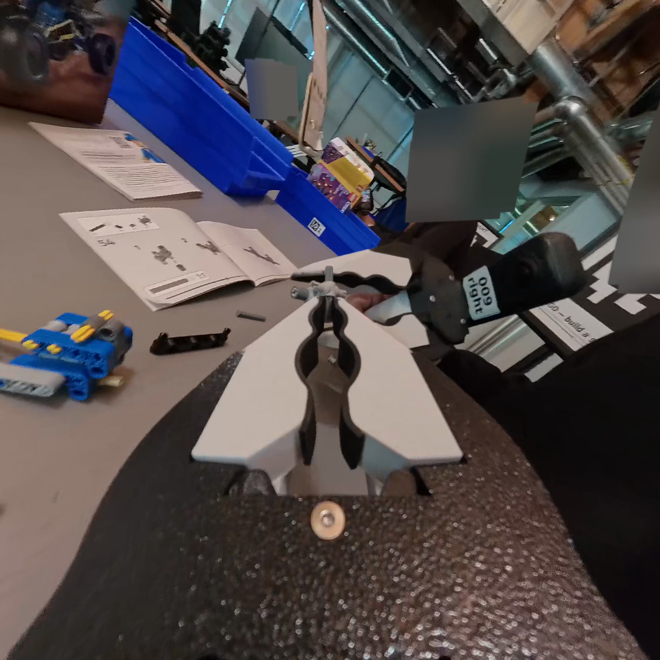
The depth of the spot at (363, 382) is 3 inches.
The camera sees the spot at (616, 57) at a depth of 104 inches.
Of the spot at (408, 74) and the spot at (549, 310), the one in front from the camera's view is the spot at (549, 310).
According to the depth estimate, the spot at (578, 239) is 129 inches from the camera.
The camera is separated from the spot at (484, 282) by 9 inches.
